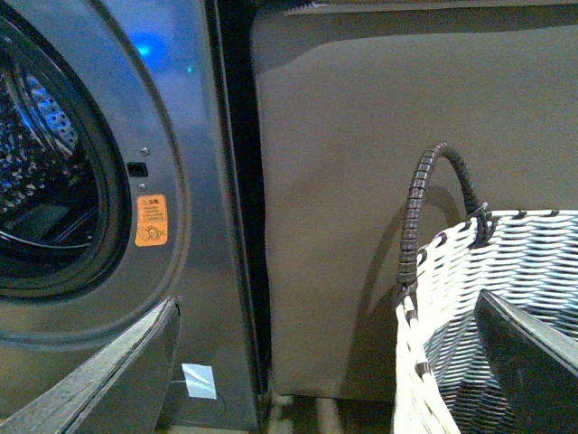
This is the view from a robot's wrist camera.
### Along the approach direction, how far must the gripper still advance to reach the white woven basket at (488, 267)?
Looks like 21.3 centimeters.

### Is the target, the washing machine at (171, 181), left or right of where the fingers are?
Left, no doubt.

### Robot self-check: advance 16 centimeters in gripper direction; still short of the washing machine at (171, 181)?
Yes

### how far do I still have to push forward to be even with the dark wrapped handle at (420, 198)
The dark wrapped handle at (420, 198) is 13.6 centimeters ahead.

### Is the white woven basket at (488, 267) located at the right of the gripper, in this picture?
Yes

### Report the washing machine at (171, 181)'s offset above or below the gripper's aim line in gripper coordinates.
The up/down move of the end effector in its own frame that lines it up with the washing machine at (171, 181) is 7.3 centimeters down.

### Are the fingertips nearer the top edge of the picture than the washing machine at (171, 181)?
No.

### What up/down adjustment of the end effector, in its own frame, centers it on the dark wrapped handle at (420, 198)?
The up/down offset of the dark wrapped handle at (420, 198) from the tool axis, in the gripper's own frame, is 3.5 centimeters down.

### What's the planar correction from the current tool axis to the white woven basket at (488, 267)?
To center the white woven basket at (488, 267) on the tool axis, the gripper moves 19.1 centimeters right and 15.0 centimeters down.

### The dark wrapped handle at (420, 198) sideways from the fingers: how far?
Something like 7.8 centimeters right.

